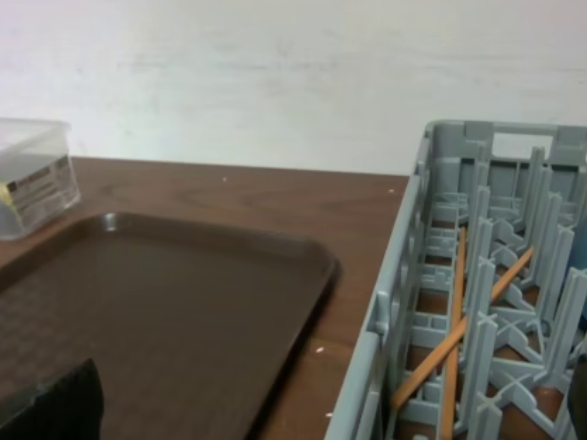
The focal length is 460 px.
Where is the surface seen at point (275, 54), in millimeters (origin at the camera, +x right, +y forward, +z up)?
(-22, 591, 212)

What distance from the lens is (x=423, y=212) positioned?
0.395m

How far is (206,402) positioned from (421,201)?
0.747ft

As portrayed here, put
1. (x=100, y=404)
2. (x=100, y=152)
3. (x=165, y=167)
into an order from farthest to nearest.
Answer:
1. (x=100, y=152)
2. (x=165, y=167)
3. (x=100, y=404)

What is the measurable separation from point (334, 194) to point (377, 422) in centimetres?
37.2

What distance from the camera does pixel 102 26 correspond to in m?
0.645

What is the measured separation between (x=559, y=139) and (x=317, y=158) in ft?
1.004

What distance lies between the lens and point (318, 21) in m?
0.558

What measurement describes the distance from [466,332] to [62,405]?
0.268m

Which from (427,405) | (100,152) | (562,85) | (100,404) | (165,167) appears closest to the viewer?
(100,404)

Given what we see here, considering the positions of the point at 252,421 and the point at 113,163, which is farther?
the point at 113,163

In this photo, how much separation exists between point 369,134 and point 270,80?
14.7 cm

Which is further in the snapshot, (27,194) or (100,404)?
(27,194)

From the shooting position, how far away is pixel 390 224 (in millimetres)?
498

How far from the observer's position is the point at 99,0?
631 mm

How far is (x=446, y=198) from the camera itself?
1.643ft

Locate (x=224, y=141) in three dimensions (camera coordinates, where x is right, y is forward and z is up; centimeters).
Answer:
(-9.6, 66.9, 11.3)

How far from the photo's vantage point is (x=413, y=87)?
0.557 metres

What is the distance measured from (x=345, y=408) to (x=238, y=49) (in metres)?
0.528

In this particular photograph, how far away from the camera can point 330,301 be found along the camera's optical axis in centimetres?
39.0

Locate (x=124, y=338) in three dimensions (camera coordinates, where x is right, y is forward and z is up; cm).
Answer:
(-13.1, 36.8, -9.3)

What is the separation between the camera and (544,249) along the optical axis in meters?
0.349
